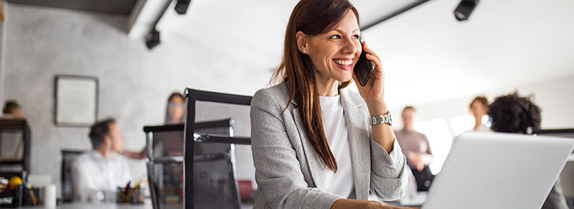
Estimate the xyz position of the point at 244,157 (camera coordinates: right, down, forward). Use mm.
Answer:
(-139, 173, 1638)

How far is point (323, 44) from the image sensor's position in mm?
1243

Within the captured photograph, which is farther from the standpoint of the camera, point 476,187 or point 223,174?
point 223,174

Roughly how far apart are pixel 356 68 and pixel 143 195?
6.67ft

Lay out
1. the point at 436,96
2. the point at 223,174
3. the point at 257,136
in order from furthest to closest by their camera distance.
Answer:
the point at 436,96
the point at 223,174
the point at 257,136

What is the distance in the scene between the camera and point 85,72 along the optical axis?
20.7 feet

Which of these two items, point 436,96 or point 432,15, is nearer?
point 432,15

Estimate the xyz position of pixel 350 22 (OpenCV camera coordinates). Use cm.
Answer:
(16, -20, 126)

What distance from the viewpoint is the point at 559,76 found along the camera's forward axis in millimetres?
6391

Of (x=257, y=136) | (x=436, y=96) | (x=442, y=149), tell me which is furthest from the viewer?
(x=442, y=149)

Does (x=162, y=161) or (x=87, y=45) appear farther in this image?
(x=87, y=45)

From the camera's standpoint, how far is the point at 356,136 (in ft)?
4.17

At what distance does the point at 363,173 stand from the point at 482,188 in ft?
1.47

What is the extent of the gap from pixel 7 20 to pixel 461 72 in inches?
225

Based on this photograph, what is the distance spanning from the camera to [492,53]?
19.1 feet

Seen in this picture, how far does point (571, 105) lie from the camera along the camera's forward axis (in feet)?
20.8

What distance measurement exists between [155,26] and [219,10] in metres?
0.88

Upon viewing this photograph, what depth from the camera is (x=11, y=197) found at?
2842 mm

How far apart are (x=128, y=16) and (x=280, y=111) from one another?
19.4 feet

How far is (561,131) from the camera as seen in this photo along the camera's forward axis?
2104 millimetres

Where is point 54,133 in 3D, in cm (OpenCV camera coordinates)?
(-282, 35, 609)

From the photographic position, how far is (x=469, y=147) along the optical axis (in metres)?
0.74

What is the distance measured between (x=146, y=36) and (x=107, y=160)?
2751mm
